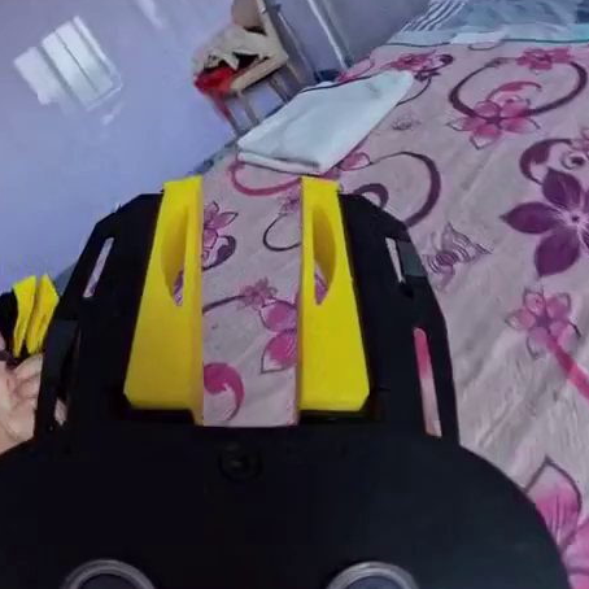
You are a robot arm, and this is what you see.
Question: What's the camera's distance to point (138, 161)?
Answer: about 206.0 centimetres

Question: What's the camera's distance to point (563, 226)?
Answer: about 29.2 centimetres

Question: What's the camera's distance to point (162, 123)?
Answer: about 202.1 centimetres

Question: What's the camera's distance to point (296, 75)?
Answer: about 187.3 centimetres

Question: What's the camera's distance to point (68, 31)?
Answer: about 145.6 centimetres

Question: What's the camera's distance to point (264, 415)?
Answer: about 32.8 centimetres

